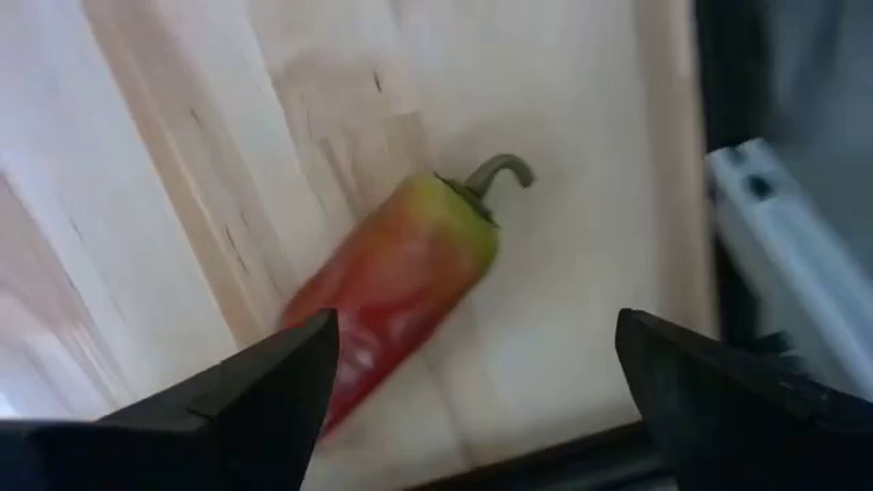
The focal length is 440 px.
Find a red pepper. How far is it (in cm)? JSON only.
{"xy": [396, 280], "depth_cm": 12.9}
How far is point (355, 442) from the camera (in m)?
0.184
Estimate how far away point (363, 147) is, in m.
0.149
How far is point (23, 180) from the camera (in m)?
0.141
